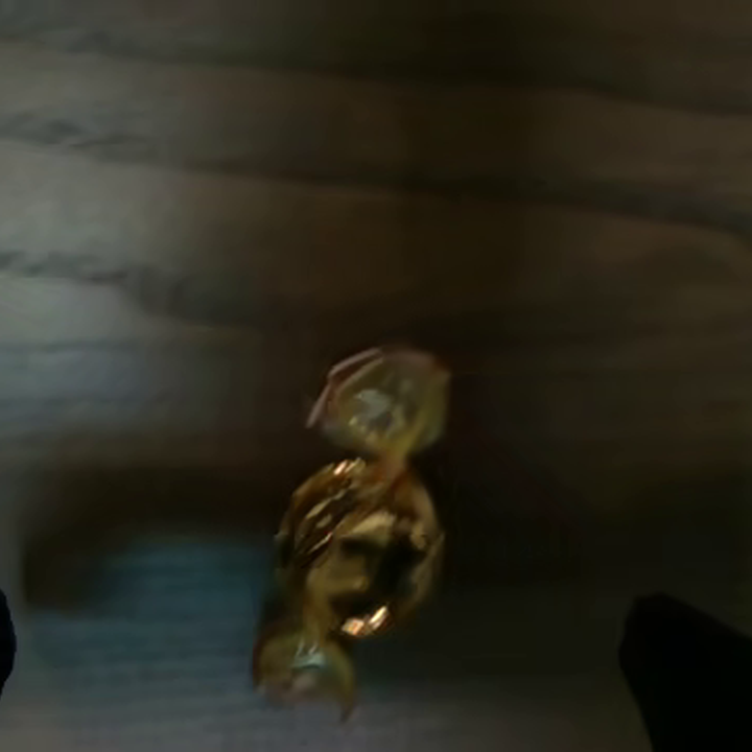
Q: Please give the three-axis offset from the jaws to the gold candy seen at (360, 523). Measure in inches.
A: right 0.2, up 0.4 and forward 0.2
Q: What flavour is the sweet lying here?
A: I can't tell its flavour from the photo.
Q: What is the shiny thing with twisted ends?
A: It looks like a candy in a gold wrapper.
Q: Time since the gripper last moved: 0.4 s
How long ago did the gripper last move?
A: 0.4 s ago
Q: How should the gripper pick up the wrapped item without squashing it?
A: Gently, by its middle
